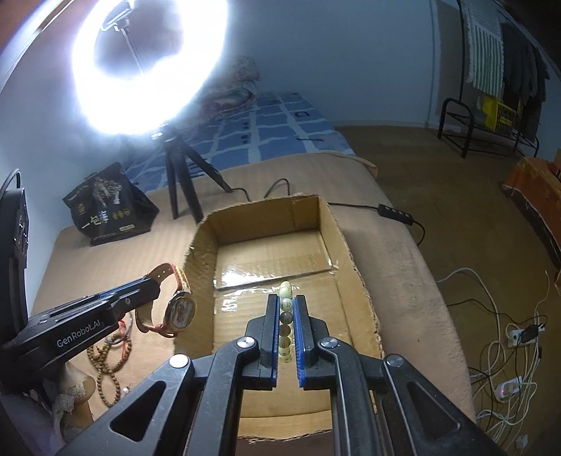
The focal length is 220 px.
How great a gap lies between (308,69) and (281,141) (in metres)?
1.059

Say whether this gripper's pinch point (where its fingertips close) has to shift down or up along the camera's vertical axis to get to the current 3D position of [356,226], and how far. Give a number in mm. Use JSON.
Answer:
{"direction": "up", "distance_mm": 63}

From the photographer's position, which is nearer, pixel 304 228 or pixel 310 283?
pixel 310 283

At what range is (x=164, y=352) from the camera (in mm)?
224

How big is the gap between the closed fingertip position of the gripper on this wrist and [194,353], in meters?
0.132

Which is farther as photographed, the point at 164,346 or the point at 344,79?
the point at 344,79

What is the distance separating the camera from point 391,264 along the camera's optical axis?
0.271 metres

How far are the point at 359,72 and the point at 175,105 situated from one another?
1559mm

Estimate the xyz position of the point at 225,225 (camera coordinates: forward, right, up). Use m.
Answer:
(0.299, -0.081, 0.026)

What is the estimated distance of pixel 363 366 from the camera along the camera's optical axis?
0.208ft

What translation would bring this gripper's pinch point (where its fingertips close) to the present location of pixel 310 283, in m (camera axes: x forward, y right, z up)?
(0.132, 0.033, -0.013)

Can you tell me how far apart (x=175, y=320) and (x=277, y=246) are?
0.191 metres

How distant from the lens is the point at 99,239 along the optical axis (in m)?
0.396

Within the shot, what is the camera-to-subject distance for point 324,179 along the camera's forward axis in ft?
1.359

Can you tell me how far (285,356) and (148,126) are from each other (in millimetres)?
338

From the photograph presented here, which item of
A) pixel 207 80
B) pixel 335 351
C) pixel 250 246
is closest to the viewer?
pixel 335 351

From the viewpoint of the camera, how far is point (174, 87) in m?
0.199

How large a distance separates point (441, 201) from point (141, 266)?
1.142 m

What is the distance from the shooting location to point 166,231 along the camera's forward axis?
1.249 ft

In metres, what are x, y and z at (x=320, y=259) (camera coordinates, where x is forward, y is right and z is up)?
(0.281, 0.051, -0.020)

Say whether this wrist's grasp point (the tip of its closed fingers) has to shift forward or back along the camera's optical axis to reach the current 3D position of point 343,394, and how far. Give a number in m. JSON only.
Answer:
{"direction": "back", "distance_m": 0.081}

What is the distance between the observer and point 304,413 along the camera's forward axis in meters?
0.162

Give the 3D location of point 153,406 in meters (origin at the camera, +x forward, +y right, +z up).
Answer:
(0.043, -0.040, -0.050)

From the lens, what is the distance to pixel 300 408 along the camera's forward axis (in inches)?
6.52

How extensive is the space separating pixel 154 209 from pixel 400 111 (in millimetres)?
1861

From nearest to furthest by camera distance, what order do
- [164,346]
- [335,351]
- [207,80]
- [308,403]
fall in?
[335,351] → [308,403] → [164,346] → [207,80]

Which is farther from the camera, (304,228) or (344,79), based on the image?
(344,79)
